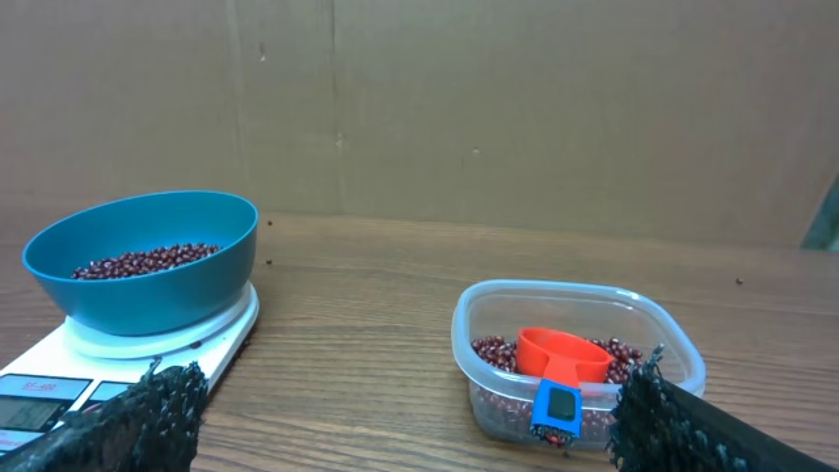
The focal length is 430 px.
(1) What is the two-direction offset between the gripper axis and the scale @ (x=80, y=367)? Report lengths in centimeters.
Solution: left 25.0 centimeters and down 14.9 centimeters
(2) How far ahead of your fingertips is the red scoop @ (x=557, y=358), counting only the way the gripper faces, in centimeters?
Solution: ~13.5 centimeters
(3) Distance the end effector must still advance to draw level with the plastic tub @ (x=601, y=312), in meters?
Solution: ~0.213 meters
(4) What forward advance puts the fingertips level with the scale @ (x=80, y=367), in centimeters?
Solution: ~16.9 centimeters
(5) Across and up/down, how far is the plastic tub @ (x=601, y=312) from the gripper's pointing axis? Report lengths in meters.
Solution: right 0.147 meters and down 0.128 meters
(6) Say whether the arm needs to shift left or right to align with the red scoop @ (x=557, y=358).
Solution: right
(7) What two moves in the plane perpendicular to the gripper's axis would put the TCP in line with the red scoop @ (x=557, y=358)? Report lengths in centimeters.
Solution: right 8.6 centimeters and down 10.7 centimeters
